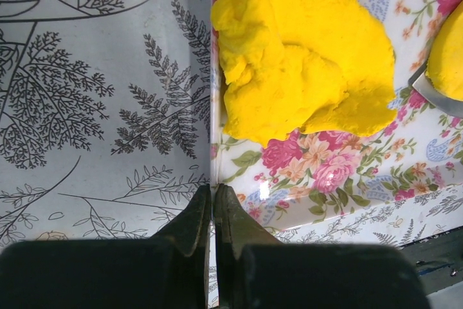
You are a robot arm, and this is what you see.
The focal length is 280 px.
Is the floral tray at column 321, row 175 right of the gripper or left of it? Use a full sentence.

In the photo, the floral tray at column 321, row 175 is found to the right of the gripper.

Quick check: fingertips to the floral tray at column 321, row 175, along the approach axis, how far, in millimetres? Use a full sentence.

To be level with the floral tray at column 321, row 175, the gripper must still advance 22 millimetres.

